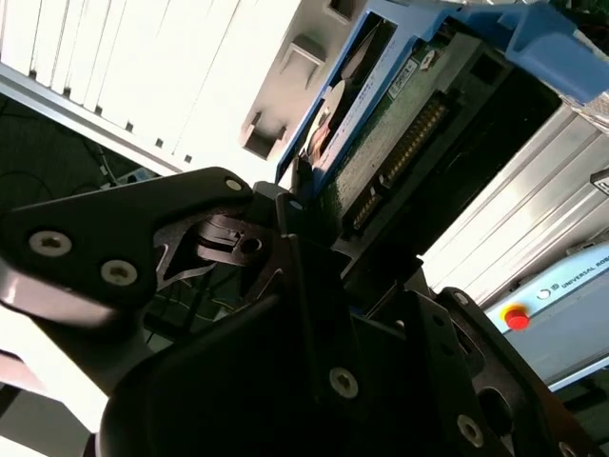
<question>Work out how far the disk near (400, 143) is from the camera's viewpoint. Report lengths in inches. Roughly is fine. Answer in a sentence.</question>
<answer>The estimated depth of the disk near (400, 143) from the camera is 4 in.</answer>
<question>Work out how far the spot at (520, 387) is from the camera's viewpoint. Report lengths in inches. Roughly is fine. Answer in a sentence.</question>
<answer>The estimated depth of the spot at (520, 387) from the camera is 4 in.</answer>
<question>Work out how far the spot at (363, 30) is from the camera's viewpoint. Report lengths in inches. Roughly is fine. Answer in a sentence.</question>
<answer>The estimated depth of the spot at (363, 30) from the camera is 7 in.</answer>
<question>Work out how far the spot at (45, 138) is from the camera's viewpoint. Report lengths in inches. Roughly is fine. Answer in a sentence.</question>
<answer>The estimated depth of the spot at (45, 138) from the camera is 53 in.</answer>
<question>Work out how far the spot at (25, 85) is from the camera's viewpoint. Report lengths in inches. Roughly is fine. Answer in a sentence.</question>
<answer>The estimated depth of the spot at (25, 85) from the camera is 17 in.</answer>
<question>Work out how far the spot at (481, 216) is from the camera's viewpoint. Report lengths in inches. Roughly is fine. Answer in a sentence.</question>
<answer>The estimated depth of the spot at (481, 216) from the camera is 20 in.</answer>
